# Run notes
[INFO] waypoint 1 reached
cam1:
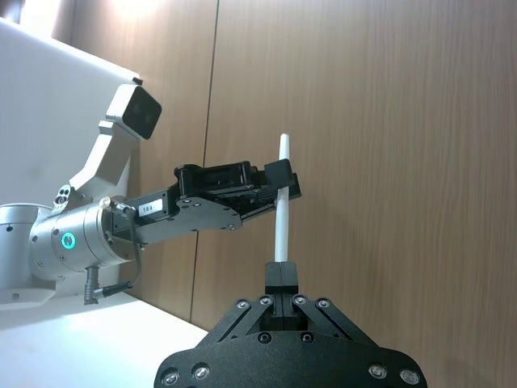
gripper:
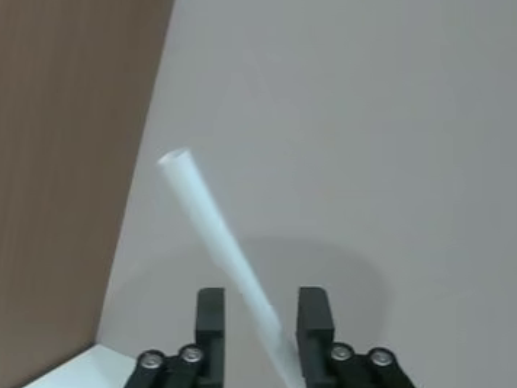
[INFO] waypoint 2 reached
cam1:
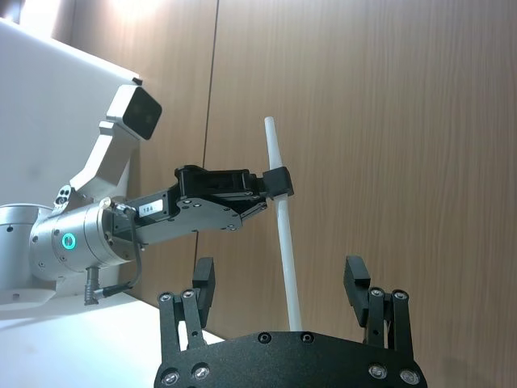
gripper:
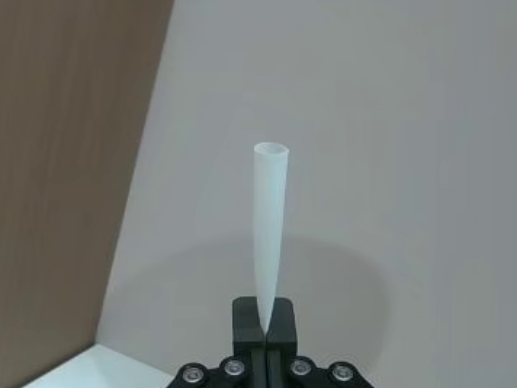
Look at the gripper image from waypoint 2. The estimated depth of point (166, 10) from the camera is 72 centimeters.
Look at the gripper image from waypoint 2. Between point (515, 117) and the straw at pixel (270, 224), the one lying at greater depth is point (515, 117).
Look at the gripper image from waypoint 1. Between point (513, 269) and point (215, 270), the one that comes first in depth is point (513, 269).
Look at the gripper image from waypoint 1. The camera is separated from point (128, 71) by 68 centimeters.
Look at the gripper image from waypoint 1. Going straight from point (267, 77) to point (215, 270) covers 26 centimeters.
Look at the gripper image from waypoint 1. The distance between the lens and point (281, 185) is 72 centimeters.
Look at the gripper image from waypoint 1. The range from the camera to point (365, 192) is 69 centimeters.
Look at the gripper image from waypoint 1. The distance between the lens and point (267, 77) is 70 centimeters.
